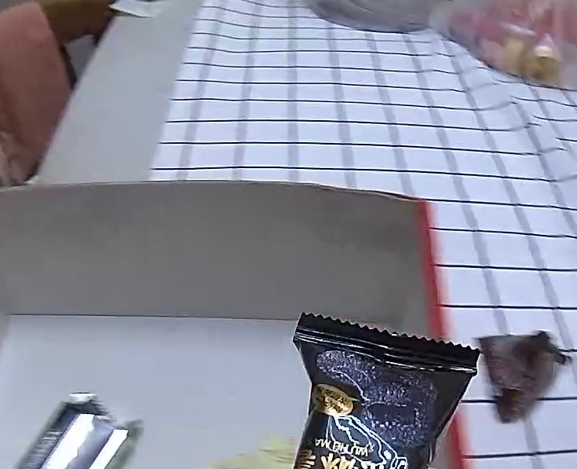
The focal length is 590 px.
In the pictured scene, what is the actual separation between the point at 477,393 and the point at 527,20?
0.466 metres

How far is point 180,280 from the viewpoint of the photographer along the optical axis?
0.355 m

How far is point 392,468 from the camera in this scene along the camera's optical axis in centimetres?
13.0

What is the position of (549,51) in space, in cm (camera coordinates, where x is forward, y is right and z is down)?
(61.1, 29.3, -22.3)

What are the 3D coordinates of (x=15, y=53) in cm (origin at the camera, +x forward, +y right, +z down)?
(71.6, -36.9, -25.9)

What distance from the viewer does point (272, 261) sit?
13.47 inches

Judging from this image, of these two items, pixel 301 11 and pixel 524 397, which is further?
pixel 301 11

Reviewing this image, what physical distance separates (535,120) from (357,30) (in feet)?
0.858

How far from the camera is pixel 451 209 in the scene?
0.463m

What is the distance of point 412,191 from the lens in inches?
18.81

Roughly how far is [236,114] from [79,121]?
0.159 m

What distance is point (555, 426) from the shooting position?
12.61 inches

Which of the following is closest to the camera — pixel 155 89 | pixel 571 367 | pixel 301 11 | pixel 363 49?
pixel 571 367

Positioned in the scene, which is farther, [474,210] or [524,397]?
[474,210]

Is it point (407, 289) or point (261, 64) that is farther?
point (261, 64)

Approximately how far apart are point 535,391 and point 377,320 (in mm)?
110

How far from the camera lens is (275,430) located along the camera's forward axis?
31.9cm

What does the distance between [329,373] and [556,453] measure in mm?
236

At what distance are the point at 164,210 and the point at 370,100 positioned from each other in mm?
326

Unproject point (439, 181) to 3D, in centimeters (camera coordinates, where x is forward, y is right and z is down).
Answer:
(49.0, 12.7, -4.7)

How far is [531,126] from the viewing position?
54.8 centimetres

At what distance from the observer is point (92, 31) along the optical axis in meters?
0.809

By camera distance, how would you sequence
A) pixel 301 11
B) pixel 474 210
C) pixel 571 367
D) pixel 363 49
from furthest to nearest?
pixel 301 11, pixel 363 49, pixel 474 210, pixel 571 367
